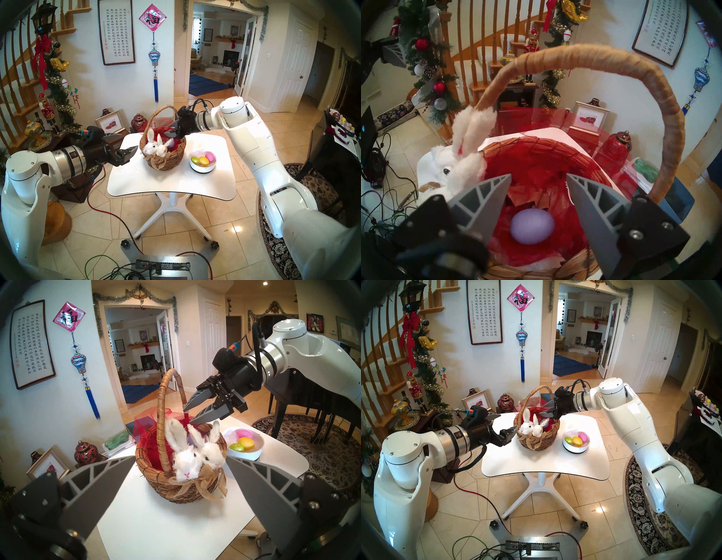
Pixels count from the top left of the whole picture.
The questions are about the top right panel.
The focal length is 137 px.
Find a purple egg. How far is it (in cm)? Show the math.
Location: (532, 227)
Opposite edges: (530, 208), (534, 244)
Apparent size = sqrt((534 - 530)^2 + (244 - 208)^2) = 36 px
True size: about 3.9 cm
Distance from the camera = focal length * true size / apparent size = 137 * 3.9 / 36 = 14.8 cm
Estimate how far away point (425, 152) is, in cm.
124.2
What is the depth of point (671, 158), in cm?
8.1
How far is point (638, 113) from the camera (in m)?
1.125
